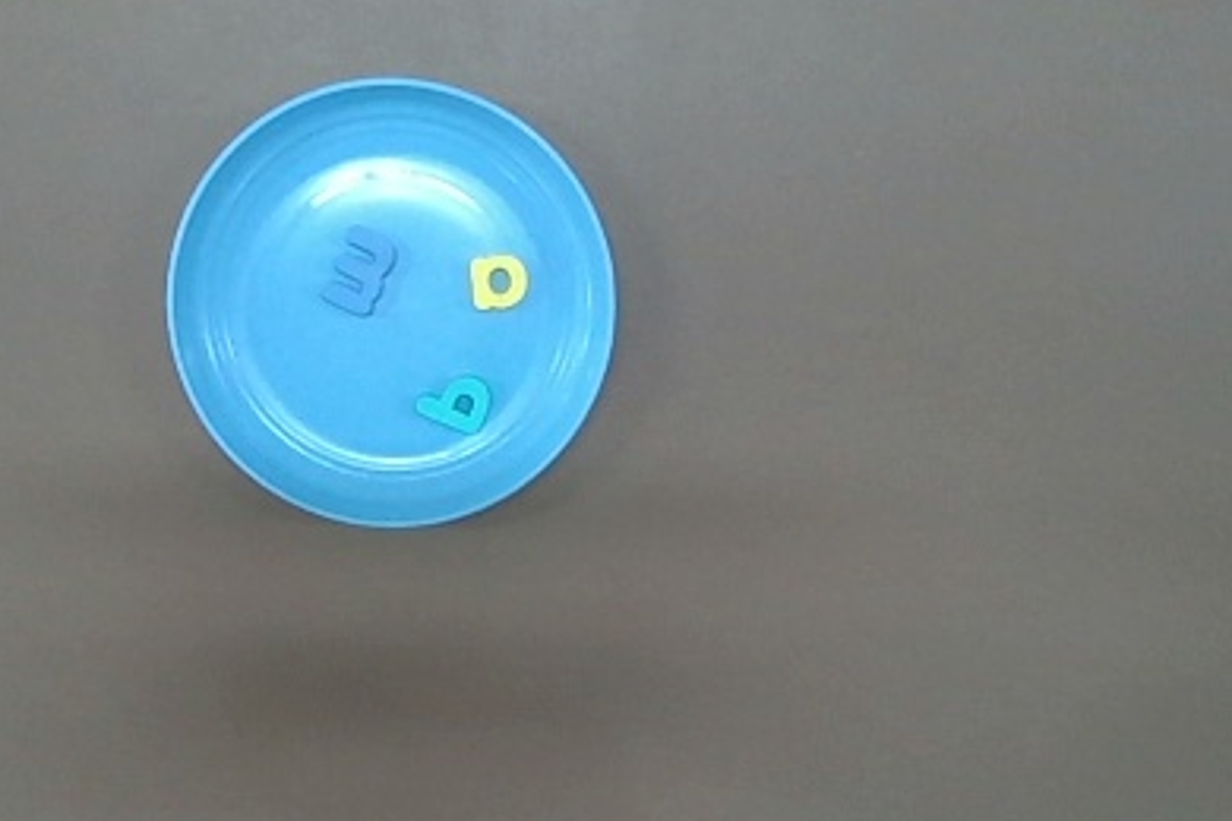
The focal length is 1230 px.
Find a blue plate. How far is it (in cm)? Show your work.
Pixel: (390, 269)
Edge pixels: (169, 303), (614, 303)
Size in the image = 614 - 169 = 445 px
Physical size: about 19.7 cm
Depth = focal length * physical size / size in the image = 1230 * 19.7 / 445 = 54.5 cm
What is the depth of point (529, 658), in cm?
59.8
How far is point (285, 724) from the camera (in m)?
0.606
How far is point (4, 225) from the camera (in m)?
0.557
